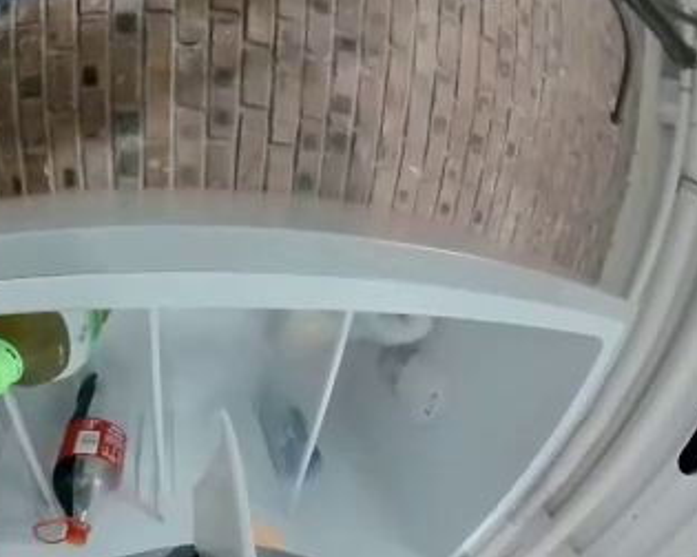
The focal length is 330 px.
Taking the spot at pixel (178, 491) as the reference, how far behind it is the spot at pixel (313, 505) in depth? 7 cm
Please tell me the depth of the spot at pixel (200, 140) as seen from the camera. 61 cm
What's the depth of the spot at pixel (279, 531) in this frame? 40 cm
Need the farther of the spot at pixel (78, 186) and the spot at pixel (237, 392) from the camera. the spot at pixel (237, 392)
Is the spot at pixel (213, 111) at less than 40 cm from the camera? no
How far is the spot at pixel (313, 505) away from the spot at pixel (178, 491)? 23 cm
